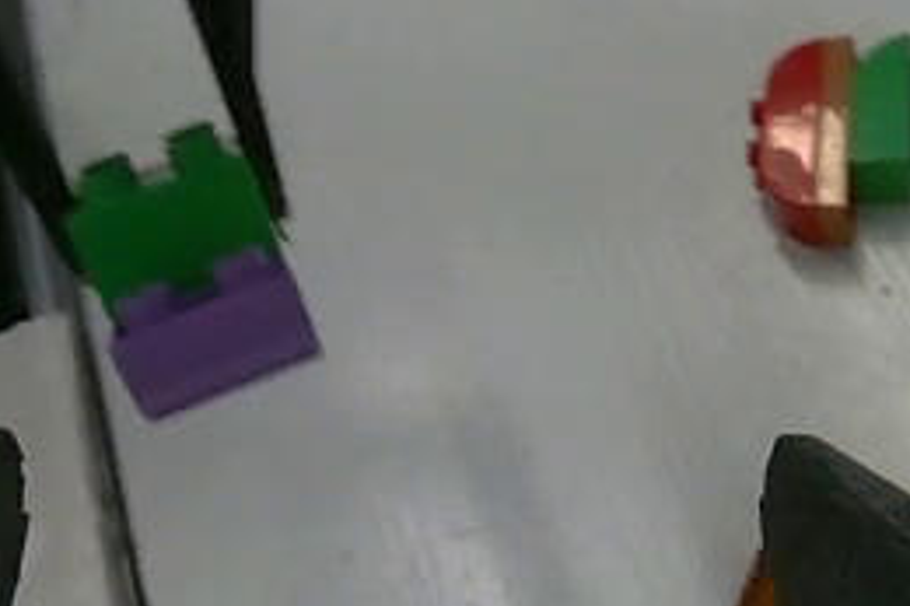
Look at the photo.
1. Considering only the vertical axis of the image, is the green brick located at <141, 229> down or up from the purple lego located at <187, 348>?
Up.
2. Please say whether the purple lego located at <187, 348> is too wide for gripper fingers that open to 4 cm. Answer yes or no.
No.
